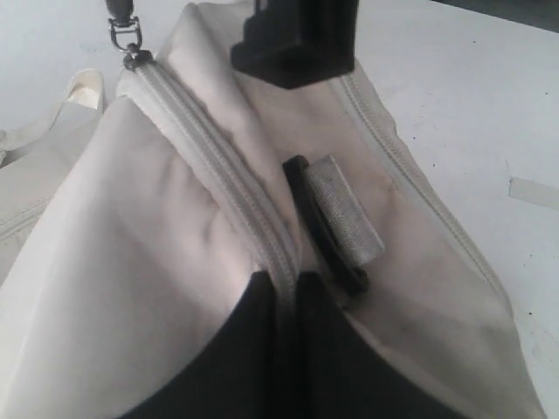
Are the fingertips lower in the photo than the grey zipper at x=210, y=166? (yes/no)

Yes.

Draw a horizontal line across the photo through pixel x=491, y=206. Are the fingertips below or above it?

The fingertips appear below pixel x=491, y=206 in the photo.

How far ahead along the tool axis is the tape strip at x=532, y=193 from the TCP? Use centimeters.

22 centimeters ahead.

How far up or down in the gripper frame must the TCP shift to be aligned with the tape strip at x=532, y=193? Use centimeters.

The gripper's vertical error to the tape strip at x=532, y=193, expressed in its own frame, is 5 centimeters down.

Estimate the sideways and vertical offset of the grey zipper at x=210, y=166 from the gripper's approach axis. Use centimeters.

The gripper should go 2 centimeters to the left and 3 centimeters up.

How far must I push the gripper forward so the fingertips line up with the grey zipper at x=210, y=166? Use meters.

0.02 meters ahead.

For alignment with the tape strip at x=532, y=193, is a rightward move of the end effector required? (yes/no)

yes

